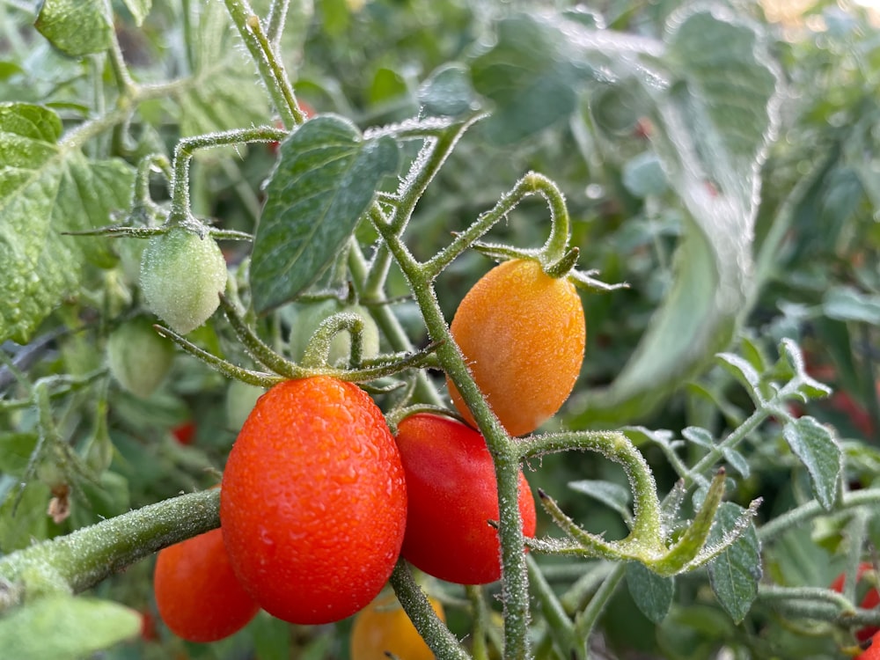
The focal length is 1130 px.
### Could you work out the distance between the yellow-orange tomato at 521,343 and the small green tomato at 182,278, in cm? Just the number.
5.7

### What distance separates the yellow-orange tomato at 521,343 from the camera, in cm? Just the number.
18.9

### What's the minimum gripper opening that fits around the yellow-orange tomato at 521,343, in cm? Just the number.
2.1

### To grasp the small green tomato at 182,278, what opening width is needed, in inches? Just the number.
0.6

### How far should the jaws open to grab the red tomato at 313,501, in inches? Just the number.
1.1

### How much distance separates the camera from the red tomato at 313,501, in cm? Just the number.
17.1

